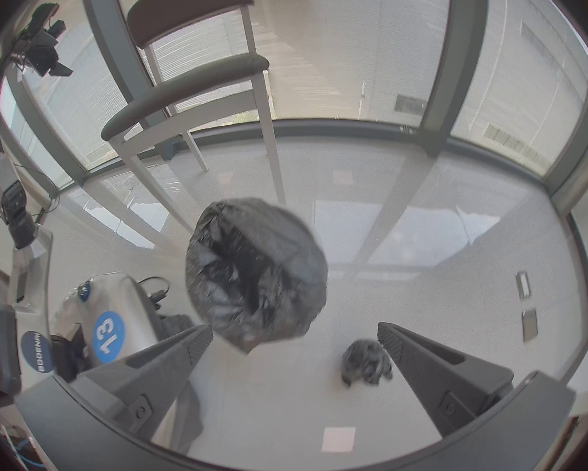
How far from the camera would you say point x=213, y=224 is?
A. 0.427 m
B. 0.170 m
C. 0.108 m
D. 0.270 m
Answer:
D
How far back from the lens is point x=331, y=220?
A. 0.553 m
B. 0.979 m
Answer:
A
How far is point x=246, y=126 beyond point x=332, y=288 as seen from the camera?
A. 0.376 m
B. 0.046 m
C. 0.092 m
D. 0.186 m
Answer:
A
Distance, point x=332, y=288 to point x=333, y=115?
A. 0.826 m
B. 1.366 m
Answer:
A
